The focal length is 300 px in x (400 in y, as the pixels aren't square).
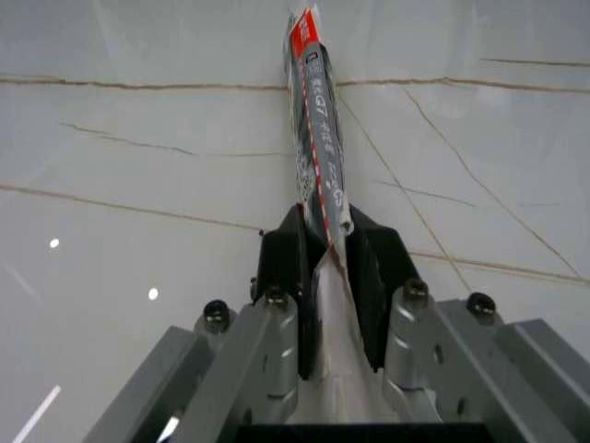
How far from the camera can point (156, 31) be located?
0.308 metres

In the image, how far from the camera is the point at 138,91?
241 millimetres

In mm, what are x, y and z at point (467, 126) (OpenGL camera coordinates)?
(108, 42, -184)

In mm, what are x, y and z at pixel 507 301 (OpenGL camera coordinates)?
(87, -25, -120)

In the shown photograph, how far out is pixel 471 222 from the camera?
0.143 metres

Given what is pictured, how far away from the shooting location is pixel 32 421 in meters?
0.109

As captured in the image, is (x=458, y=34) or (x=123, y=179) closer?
(x=123, y=179)

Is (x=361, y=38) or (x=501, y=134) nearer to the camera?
(x=501, y=134)

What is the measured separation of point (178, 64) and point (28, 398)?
0.213 meters

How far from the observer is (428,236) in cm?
14.1

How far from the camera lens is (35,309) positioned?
13.5 cm

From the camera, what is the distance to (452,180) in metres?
0.159

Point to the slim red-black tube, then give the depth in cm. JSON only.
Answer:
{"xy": [316, 120], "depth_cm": 13.3}

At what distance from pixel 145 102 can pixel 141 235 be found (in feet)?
0.363

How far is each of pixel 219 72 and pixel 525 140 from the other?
21.7 cm

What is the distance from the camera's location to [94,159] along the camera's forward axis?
195mm

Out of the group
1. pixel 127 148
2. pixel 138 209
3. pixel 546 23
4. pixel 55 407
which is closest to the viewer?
pixel 55 407

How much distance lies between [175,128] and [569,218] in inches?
8.93
